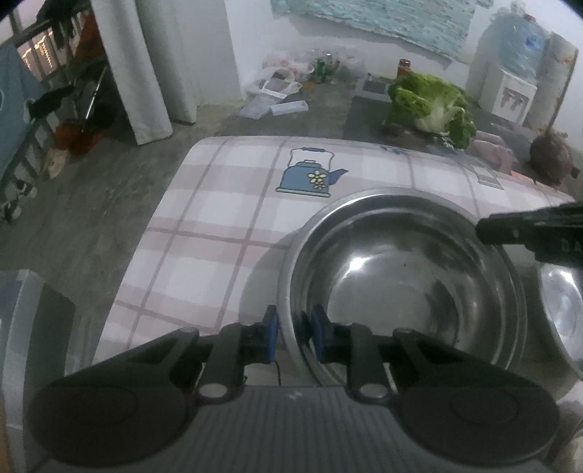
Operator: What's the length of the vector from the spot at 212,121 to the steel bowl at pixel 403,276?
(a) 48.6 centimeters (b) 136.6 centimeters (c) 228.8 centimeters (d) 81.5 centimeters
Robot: (b)
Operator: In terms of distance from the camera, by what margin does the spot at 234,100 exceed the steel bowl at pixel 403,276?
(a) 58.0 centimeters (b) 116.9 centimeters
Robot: (b)
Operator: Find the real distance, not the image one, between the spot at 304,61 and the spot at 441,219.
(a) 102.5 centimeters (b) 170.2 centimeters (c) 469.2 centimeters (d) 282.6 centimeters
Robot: (b)
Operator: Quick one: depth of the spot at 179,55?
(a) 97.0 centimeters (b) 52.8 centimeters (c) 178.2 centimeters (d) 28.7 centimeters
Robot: (a)
